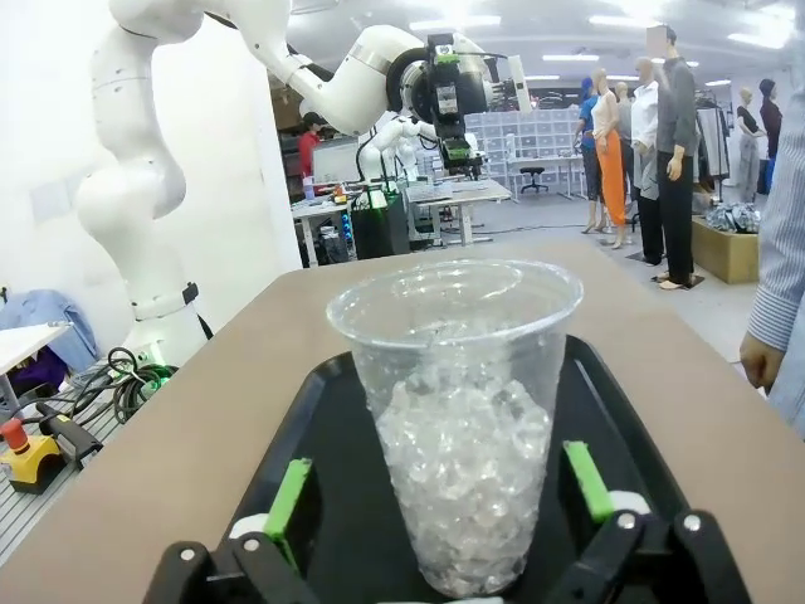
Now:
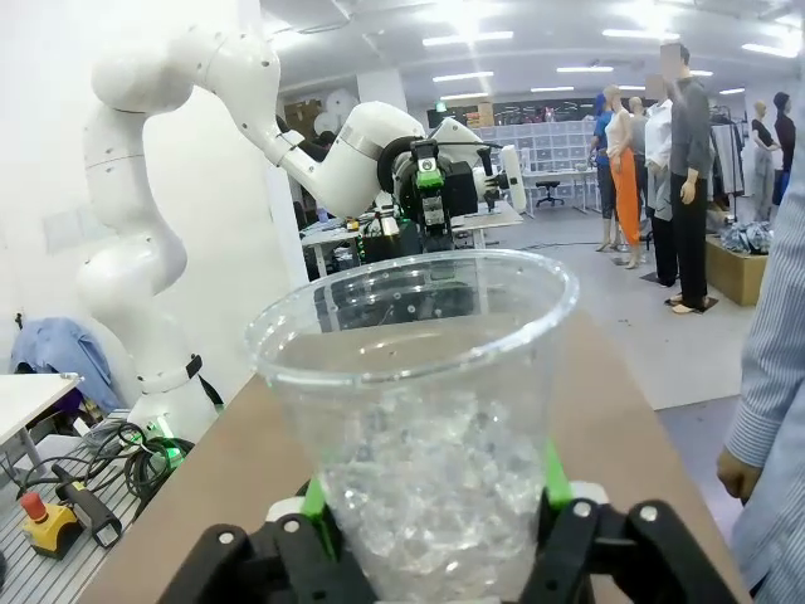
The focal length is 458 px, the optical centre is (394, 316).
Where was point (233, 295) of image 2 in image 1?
[222, 259]
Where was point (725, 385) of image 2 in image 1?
[716, 355]
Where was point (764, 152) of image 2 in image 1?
[749, 139]
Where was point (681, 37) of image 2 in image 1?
[667, 23]
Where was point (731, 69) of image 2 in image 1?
[717, 60]
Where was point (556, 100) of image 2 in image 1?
[541, 88]
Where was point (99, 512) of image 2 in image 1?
[85, 439]
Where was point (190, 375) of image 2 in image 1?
[186, 301]
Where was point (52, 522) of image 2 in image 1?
[33, 452]
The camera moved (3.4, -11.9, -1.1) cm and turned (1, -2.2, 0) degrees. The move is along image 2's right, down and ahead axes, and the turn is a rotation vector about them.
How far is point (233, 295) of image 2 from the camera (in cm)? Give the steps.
Match in image 1: (222, 259)
Lens distortion: too large to triangulate
Estimated depth ~ 189.1 cm
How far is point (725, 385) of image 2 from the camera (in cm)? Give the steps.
Match in image 1: (716, 355)
Lens distortion: too large to triangulate
Estimated depth ~ 191.8 cm
